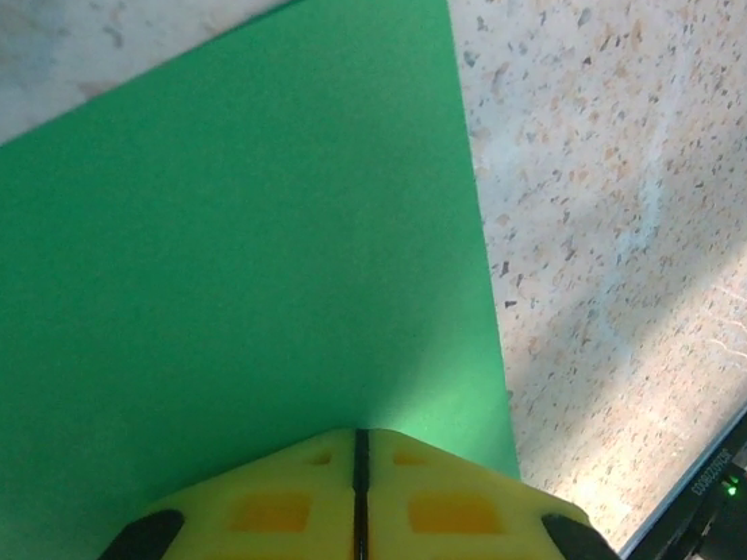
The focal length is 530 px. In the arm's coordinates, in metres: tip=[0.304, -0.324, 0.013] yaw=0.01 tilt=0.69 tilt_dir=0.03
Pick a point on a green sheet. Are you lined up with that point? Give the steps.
Green sheet: pixel (223, 266)
Spot straight below the gripper: (356, 451)
Gap right in the image ≈ -0.021 m
Gap up in the image ≈ 0.044 m
Image right, in the arm's axes = (cos(yaw), sin(yaw)) = (cos(0.01), sin(0.01)) = (1.000, 0.010)
Image up, in the arm's axes = (-sin(yaw), cos(yaw)) = (-0.010, 1.000)
Move = gap right * image right + gap up * image up = -0.021 * (1.000, 0.010) + 0.044 * (-0.010, 1.000) = (-0.021, 0.044) m
New position = tip + move = (0.304, -0.324) + (-0.021, 0.044) = (0.283, -0.280) m
Distance to move = sqrt((-0.021)^2 + 0.044^2) = 0.049 m
Lined up (within 0.02 m)? 0.049 >= 0.02, so no
